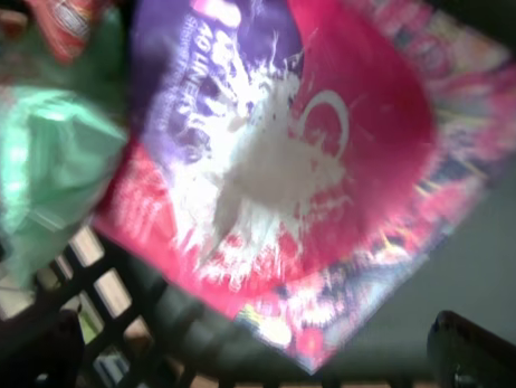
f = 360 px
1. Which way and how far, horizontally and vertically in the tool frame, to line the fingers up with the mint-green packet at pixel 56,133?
6.9 centimetres to the left, then 3.8 centimetres up
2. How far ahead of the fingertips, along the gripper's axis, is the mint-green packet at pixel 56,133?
5.3 centimetres
